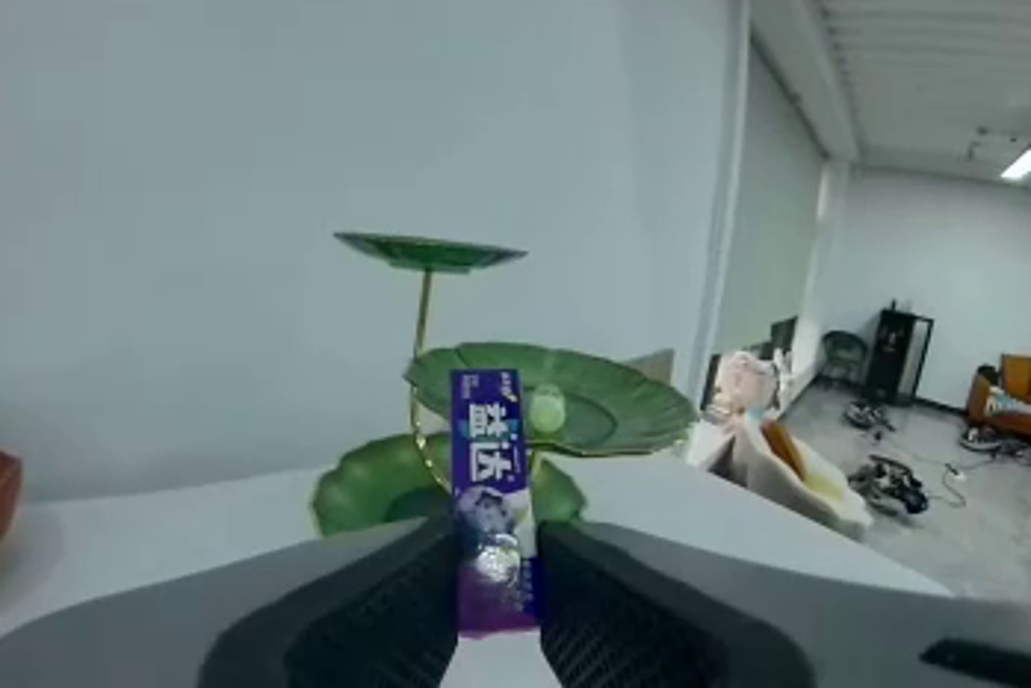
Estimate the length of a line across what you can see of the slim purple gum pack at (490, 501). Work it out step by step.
Physical size ~ 1.9 cm
Opposite edges: (456, 503), (530, 500)
Size in pixels = sqrt((530 - 456)**2 + (503 - 500)**2) = 74 px
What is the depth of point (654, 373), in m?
1.371
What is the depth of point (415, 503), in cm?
41.6
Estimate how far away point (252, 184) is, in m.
0.506
